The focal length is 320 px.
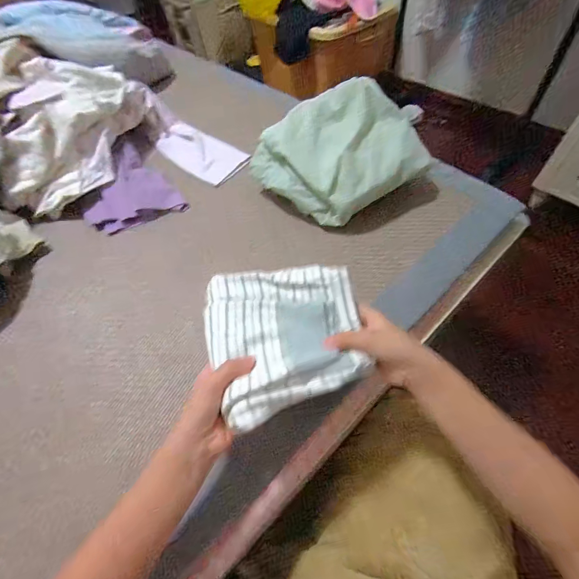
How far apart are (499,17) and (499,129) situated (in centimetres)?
35.2

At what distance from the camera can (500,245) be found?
508 millimetres

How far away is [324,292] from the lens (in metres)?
0.333

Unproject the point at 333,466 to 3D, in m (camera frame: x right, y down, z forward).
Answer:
(0.060, 0.240, 0.429)

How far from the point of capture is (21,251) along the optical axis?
0.503 metres

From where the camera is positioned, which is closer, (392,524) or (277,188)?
(392,524)

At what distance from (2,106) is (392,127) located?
2.201 ft

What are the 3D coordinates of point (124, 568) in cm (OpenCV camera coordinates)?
(-12.2, 20.6, 23.4)

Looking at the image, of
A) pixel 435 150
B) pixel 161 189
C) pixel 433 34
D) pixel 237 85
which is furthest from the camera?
pixel 435 150

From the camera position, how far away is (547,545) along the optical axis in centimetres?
23.5

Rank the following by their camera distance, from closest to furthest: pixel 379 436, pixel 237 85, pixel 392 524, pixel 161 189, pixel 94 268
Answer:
1. pixel 392 524
2. pixel 379 436
3. pixel 94 268
4. pixel 161 189
5. pixel 237 85

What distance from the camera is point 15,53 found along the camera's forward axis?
2.035 ft

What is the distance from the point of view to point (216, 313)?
32.3 centimetres

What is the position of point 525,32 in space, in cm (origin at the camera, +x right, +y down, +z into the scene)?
(71.4, -77.5, 95.5)

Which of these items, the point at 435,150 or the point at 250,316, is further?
the point at 435,150

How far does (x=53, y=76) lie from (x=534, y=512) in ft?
3.054

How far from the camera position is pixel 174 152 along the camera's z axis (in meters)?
0.663

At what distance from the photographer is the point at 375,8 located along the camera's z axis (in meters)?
1.435

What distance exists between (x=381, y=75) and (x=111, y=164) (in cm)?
141.2

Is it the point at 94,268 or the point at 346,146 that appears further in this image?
the point at 94,268

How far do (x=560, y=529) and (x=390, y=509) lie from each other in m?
0.199

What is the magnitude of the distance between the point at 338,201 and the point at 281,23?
5.347ft

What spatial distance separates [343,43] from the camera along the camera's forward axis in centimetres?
144.6
